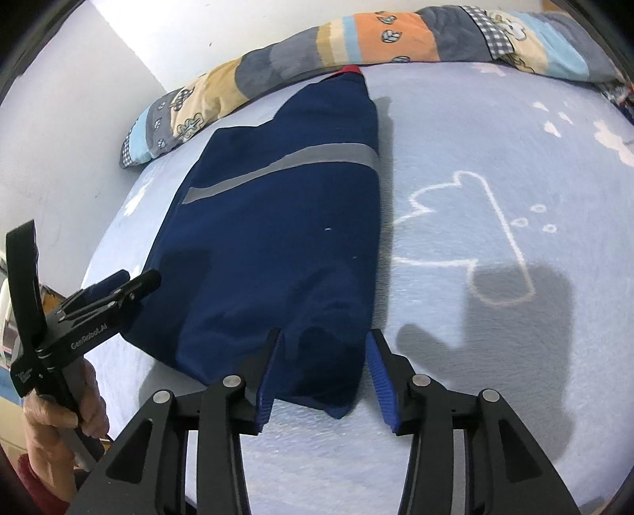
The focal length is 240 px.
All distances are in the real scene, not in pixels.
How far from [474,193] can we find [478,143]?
8.1 centimetres

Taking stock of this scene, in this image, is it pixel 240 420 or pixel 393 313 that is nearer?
pixel 240 420

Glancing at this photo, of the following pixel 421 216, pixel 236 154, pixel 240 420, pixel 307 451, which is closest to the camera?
pixel 240 420

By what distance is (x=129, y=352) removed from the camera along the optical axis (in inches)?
9.59

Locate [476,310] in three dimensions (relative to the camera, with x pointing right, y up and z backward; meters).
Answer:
(0.103, -0.027, -0.140)

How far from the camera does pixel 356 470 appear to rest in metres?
0.12

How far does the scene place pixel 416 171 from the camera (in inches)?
8.17

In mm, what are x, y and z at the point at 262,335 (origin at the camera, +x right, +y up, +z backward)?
(-38, -41, -147)

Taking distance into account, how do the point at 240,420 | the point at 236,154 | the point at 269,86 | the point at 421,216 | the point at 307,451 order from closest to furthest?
the point at 240,420 < the point at 307,451 < the point at 421,216 < the point at 236,154 < the point at 269,86

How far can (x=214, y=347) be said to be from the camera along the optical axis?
0.15m

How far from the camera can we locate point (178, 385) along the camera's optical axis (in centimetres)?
19.2

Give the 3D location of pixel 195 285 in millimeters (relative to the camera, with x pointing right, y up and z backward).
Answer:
(-108, -12, -186)

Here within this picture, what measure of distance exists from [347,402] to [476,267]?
0.423 ft

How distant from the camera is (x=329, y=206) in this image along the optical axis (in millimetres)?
170

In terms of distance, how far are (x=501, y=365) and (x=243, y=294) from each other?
18.0 centimetres

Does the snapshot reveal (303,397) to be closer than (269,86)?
Yes

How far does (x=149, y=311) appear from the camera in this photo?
0.622ft

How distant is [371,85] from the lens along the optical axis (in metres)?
0.33

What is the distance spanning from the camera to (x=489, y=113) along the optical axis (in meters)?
0.21

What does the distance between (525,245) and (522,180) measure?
0.250 ft

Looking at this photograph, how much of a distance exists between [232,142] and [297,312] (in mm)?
245

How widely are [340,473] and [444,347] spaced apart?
0.358 feet
